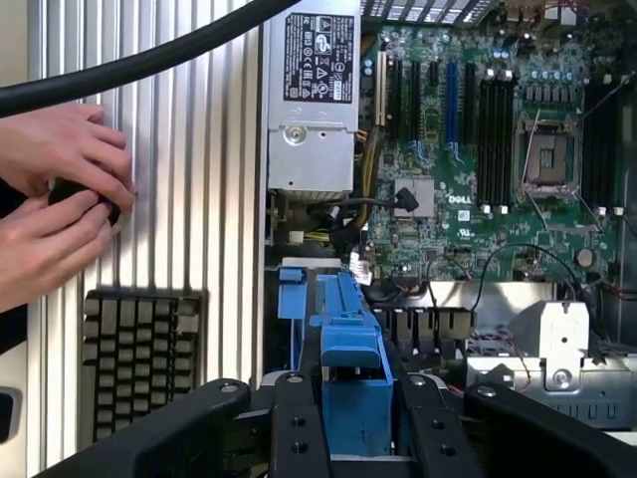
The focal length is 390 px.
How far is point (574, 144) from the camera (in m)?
0.451
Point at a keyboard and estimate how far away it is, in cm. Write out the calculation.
Pixel: (139, 358)
Endpoints: (82, 364), (196, 367)
Apparent size = √((196 − 82)² + (367 − 364)²) = 114 px
True size ≈ 12.2 cm
Depth = focal length × true size ÷ apparent size = 390 × 12.2 ÷ 114 = 41.7 cm
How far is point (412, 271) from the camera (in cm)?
44.7
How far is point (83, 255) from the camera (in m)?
0.357
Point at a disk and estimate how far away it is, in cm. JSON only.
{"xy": [350, 349], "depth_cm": 11.9}
